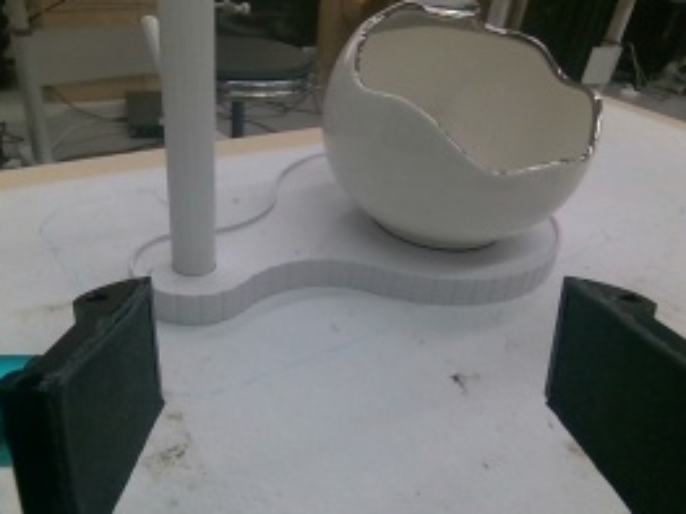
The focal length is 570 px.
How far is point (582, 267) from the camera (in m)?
0.33
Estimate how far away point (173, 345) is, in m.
0.24
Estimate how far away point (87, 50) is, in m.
1.67
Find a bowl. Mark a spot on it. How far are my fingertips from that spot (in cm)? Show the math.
Where the fingertips would meet: at (353, 345), depth: about 11.4 cm
Bowl: at (462, 123), depth: about 33.9 cm
Ahead = object depth - fingertip depth = 33.9 - 11.4 = 22.5 cm
Right of the fingertips: about 8.5 cm
Down from the fingertips: about -11.8 cm
Distance = sqrt(ahead^2 + right^2 + down^2) = sqrt(22.5^2 + 8.5^2 + (-11.8)^2) = 26.8 cm
